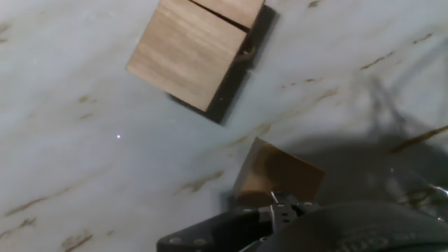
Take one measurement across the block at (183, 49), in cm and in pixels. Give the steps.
Actual size ≈ 5.9 cm
Edge pixels: (146, 29), (226, 72)
Apparent size = sqrt((226 - 146)^2 + (72 - 29)^2) = 91 px
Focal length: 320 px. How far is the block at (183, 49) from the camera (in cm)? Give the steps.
Distance = focal length * actual size / apparent size = 320 * 5.9 / 91 = 20.7 cm
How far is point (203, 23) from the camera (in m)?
0.21
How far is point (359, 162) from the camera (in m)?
0.33
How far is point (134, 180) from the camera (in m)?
0.33
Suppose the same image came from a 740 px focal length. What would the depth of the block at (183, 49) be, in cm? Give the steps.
Distance = focal length * actual size / apparent size = 740 * 5.9 / 91 = 48.0 cm
